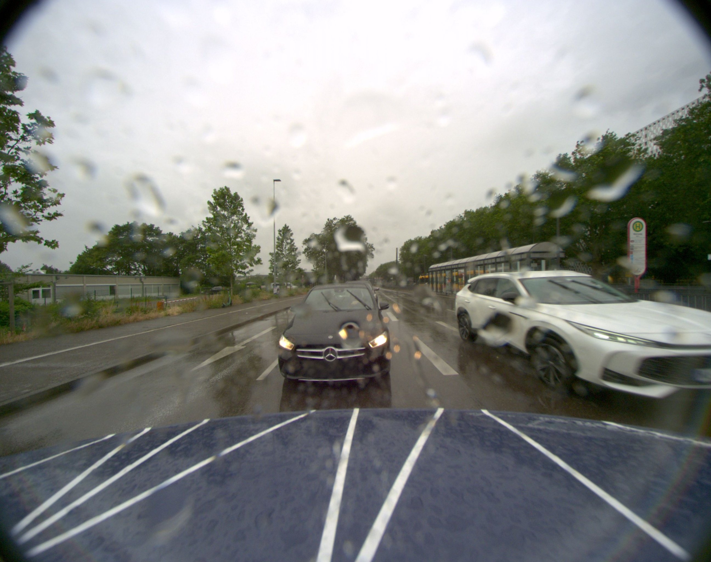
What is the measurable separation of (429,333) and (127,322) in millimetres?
11123

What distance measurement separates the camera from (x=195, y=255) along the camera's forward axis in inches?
2107

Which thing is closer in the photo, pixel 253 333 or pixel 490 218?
pixel 253 333

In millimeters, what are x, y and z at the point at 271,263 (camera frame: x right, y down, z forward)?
(-10446, -2558, 30705)

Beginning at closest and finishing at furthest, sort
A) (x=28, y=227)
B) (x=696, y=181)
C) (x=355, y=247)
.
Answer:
(x=28, y=227) → (x=696, y=181) → (x=355, y=247)

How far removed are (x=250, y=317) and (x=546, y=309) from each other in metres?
11.8

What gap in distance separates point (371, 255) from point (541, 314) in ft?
198

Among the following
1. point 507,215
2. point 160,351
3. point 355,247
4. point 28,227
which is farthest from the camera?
point 355,247

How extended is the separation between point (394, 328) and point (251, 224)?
15.4m

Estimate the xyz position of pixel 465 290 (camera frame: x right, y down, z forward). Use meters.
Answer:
(2.75, 0.17, 6.33)

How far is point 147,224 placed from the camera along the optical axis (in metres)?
57.3

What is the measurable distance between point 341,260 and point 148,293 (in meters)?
38.9

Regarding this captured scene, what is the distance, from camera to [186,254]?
190 ft

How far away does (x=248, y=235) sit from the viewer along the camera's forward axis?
1963 centimetres

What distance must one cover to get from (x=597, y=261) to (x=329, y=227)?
47.5 meters

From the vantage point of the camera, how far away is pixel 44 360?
5.42 meters

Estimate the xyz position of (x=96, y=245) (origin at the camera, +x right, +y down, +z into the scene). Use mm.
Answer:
(-60523, -8851, 58019)

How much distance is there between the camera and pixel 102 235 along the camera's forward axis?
173 ft

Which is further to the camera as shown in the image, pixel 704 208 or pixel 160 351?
pixel 704 208

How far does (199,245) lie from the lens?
186ft

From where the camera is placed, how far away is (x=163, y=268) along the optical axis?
186 feet

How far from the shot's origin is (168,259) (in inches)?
2213

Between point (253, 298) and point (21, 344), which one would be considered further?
point (253, 298)
